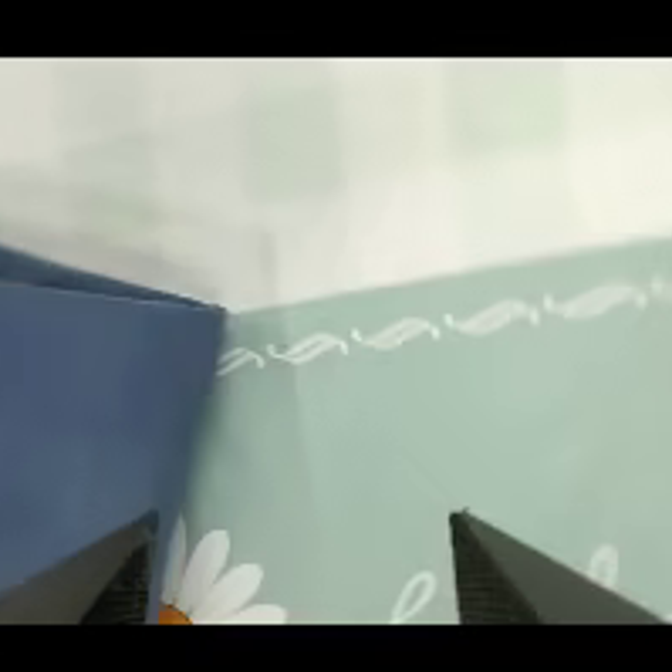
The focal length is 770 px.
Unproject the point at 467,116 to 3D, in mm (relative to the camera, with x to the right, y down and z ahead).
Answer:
(48, -80, 292)

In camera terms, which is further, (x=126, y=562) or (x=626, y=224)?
(x=626, y=224)

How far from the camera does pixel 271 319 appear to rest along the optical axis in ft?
1.032

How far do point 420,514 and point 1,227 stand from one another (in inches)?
8.75

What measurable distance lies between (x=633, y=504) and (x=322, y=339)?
0.425 ft

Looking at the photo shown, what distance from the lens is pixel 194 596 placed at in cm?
33.1

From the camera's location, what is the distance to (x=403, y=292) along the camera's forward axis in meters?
0.300

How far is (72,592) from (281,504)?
183mm

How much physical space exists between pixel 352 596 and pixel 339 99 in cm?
19.7

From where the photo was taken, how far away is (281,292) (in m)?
0.313

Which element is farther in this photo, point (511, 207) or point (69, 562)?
point (511, 207)

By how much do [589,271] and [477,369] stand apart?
2.06 inches

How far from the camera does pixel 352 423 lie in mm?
309

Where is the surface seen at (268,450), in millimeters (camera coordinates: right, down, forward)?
(-28, 48, 318)

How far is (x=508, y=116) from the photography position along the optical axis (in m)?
0.288

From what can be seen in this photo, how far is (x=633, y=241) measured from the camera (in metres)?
0.276

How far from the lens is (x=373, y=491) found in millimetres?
308

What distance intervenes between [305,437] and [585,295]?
120mm

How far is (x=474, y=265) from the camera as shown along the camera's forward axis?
11.54 inches

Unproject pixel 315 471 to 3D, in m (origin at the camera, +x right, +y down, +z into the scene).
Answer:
(-0.008, 0.055, 0.313)
